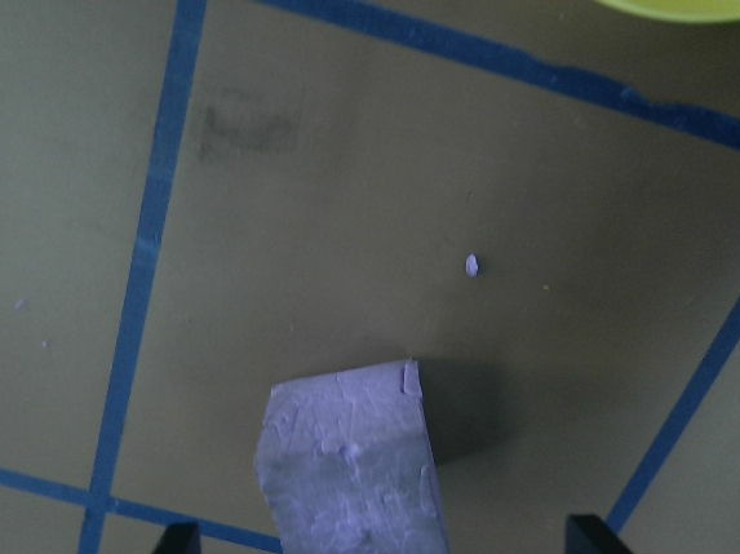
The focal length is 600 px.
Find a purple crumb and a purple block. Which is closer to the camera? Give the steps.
Purple crumb: at (472, 265), depth ≈ 24.4 cm
Purple block: at (357, 471), depth ≈ 22.1 cm
Compare the depths: 22.1 < 24.4
Answer: purple block
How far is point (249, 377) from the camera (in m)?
0.27
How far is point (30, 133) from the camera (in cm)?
23.1
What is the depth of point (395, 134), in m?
0.23
